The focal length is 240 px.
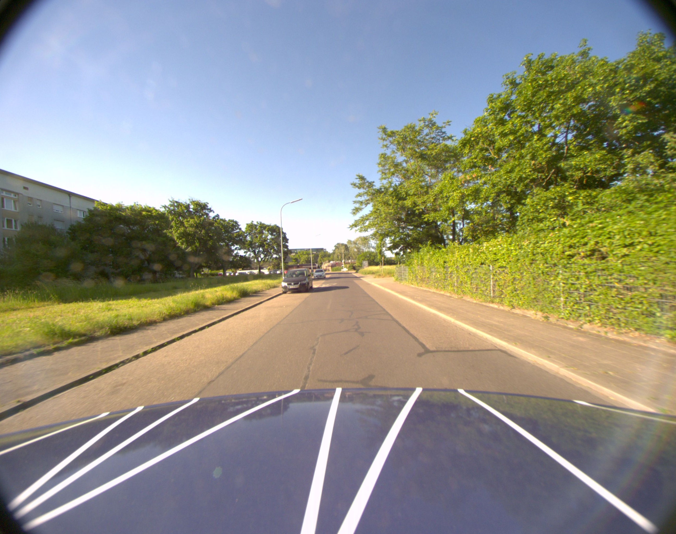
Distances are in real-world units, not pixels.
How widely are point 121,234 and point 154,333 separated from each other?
144ft

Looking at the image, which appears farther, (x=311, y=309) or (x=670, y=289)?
(x=311, y=309)

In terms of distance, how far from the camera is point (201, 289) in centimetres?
1872

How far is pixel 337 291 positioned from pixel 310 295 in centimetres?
208

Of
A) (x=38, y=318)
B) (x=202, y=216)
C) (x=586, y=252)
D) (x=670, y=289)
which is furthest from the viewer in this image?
(x=202, y=216)

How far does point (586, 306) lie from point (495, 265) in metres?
3.05

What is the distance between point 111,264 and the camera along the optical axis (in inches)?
1591

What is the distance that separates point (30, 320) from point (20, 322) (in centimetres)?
66

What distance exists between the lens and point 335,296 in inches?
530

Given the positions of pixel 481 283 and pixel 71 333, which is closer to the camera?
pixel 71 333

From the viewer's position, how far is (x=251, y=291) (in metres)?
15.1

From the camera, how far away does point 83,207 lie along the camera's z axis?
4329 cm

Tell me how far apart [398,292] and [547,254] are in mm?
8869

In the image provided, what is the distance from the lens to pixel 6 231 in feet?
105

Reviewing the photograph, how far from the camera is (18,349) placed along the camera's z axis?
4912mm

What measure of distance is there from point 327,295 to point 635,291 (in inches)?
458

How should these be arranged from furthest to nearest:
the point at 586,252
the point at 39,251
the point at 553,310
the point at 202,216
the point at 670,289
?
the point at 202,216 → the point at 39,251 → the point at 553,310 → the point at 586,252 → the point at 670,289

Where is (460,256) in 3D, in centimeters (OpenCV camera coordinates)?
(516, -54, 1010)

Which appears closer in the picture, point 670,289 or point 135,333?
point 670,289

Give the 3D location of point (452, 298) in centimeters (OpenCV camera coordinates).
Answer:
(503, 129, 1056)

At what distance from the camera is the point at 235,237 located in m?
60.1

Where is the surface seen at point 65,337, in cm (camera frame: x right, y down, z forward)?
(-648, 160, 562)

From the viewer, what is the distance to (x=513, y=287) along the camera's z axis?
23.1ft
